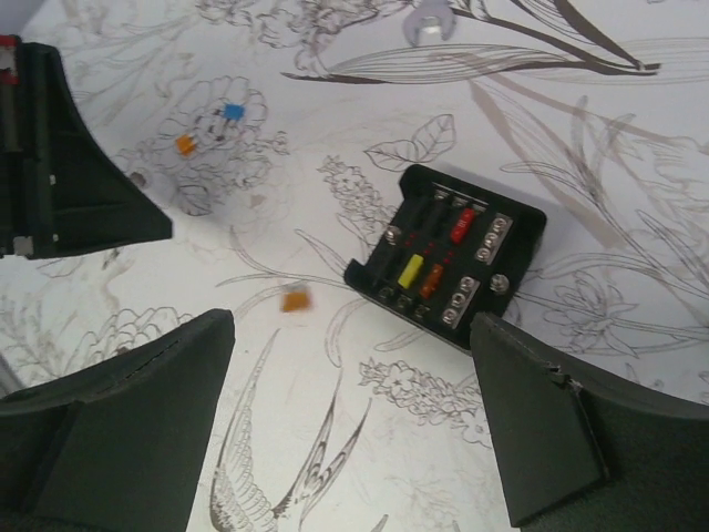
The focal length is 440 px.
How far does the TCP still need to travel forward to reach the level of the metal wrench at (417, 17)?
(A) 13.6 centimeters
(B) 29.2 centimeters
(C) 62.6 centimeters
B

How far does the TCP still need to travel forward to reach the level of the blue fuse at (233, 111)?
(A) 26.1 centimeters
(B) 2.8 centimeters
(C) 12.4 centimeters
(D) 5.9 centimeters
A

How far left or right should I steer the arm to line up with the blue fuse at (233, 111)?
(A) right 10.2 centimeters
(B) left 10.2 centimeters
B

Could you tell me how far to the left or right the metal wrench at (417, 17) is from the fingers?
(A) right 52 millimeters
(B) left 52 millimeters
A

